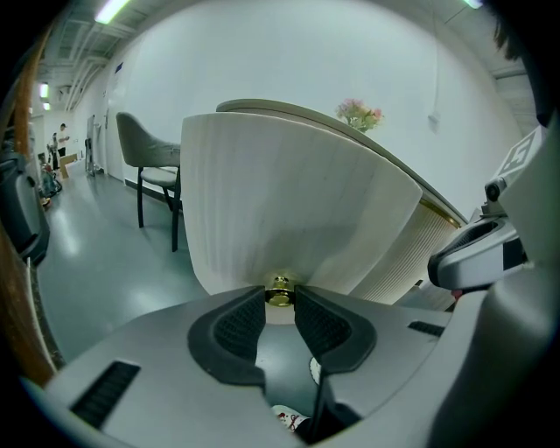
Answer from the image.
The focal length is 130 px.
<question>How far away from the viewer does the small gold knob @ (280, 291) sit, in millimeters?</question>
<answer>101 mm</answer>
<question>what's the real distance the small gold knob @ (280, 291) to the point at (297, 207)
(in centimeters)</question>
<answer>6.9 cm</answer>
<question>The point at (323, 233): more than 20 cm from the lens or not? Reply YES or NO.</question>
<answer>NO</answer>
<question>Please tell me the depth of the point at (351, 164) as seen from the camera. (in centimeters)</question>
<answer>7.4 cm</answer>
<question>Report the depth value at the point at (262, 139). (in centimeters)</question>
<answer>7.4 cm</answer>
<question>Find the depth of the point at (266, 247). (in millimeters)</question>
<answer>105 mm</answer>
